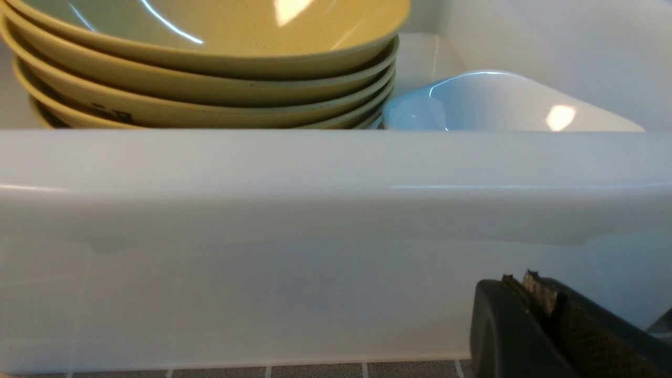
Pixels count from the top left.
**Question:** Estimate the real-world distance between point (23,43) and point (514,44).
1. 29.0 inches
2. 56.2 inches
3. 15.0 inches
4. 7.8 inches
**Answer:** 3

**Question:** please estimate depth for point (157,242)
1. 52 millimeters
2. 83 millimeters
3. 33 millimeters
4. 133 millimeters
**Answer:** 4

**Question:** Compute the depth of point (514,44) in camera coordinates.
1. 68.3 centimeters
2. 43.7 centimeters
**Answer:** 2

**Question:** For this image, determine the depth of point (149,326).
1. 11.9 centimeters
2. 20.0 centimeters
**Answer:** 2

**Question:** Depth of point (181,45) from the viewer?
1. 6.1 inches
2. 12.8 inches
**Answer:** 2

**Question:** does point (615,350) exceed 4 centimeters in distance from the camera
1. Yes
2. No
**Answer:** 1

